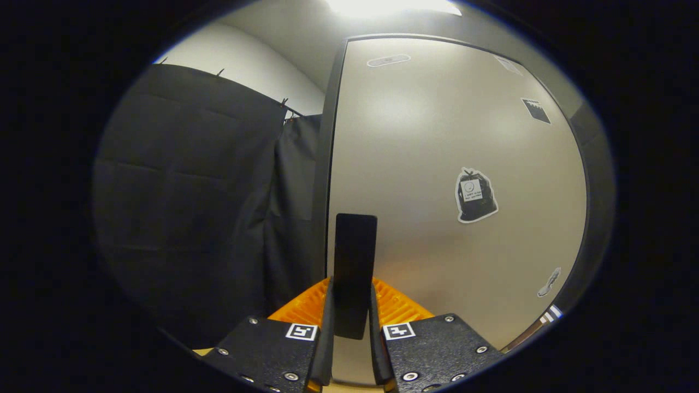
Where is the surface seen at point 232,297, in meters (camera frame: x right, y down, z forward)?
(-0.517, 0.487, 0.514)

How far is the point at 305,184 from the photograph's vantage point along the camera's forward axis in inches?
33.03

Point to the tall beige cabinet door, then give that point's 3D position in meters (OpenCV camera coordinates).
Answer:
(437, 163), at (0.078, -0.038, 0.138)

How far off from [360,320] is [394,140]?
0.610 ft

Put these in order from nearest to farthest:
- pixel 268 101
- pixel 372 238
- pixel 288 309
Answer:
pixel 288 309 < pixel 372 238 < pixel 268 101

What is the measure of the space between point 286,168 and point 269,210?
0.295 m

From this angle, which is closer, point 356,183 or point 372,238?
point 372,238

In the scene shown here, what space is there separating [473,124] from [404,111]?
0.075m

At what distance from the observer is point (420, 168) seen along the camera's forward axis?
0.468ft

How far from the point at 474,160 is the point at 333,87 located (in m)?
0.192

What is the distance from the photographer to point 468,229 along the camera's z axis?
0.408ft

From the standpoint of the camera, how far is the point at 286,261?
658 mm

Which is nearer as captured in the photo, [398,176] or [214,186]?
[398,176]

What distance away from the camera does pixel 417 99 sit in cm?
14.5

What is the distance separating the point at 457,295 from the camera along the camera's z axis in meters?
0.119

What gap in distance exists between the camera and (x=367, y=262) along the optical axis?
11.6 centimetres

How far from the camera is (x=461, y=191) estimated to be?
129 millimetres

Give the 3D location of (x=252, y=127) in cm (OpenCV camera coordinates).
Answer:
(-61.8, -52.4, 87.7)
